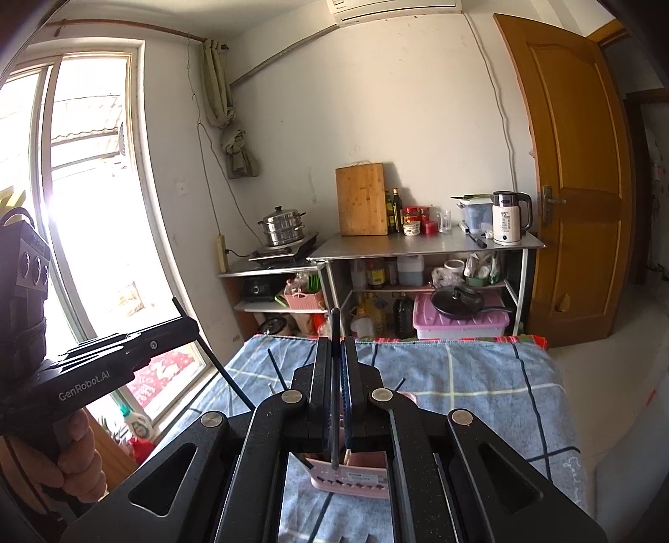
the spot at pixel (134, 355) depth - 0.10 meters.
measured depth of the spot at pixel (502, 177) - 1.21 meters.
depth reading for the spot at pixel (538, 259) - 1.01 meters.
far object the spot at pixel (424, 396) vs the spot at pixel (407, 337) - The spot at pixel (407, 337).
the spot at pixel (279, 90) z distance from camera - 1.40 meters.
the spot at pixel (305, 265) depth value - 1.32 meters.
